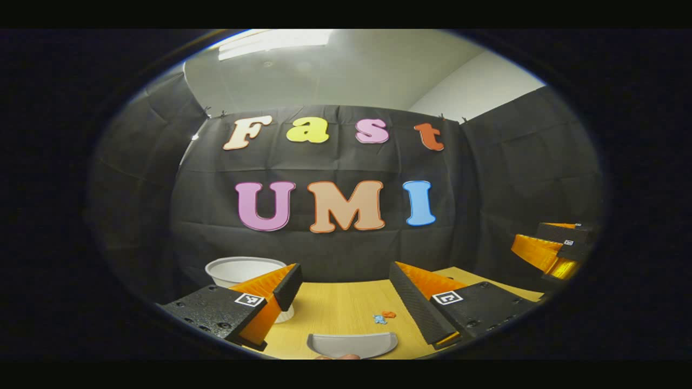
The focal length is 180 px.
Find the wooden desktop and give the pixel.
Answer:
(335, 308)

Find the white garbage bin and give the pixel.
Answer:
(246,269)

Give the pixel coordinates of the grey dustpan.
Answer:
(351,344)

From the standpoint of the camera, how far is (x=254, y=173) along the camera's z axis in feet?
2.65

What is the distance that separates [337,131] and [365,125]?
7.14 inches

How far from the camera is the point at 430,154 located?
0.92m

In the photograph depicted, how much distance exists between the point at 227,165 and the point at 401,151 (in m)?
0.98

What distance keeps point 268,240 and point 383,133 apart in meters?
0.91

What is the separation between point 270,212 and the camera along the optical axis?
30.78 inches

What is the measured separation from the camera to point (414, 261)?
80.5 centimetres

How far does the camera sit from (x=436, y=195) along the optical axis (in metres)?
0.86

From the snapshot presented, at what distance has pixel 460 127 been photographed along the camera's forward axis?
38.84 inches

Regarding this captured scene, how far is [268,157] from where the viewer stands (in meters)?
0.84

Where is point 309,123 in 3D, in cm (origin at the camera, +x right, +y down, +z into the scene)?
(-20.6, -49.8, 92.6)

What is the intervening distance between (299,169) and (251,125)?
0.51m

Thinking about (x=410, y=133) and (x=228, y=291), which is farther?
(x=410, y=133)

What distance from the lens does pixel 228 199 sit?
0.75m

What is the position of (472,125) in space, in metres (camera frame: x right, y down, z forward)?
(0.911, -0.587, 0.868)

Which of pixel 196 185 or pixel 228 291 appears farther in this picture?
pixel 196 185
